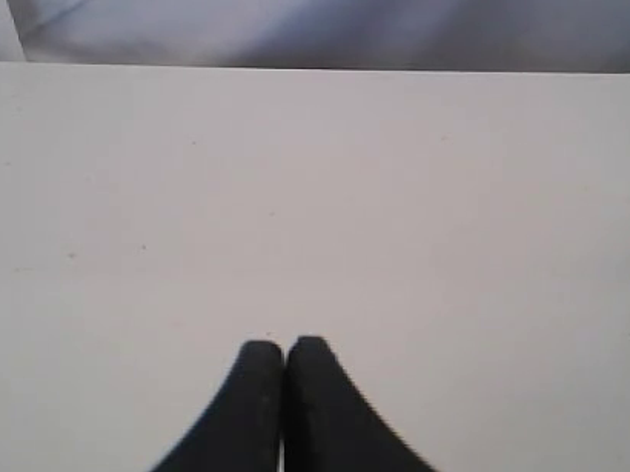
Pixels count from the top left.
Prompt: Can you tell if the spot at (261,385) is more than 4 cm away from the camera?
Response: yes

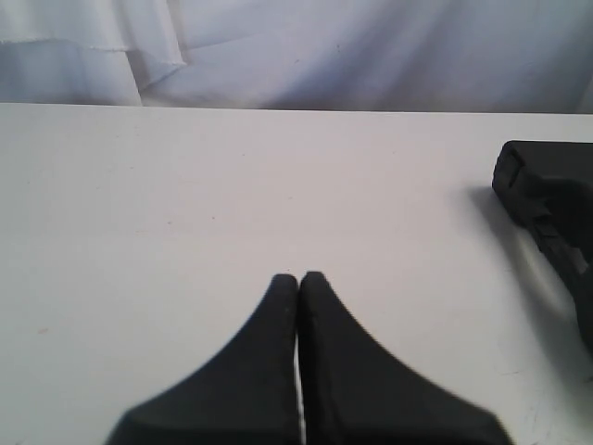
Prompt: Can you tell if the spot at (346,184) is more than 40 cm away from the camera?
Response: yes

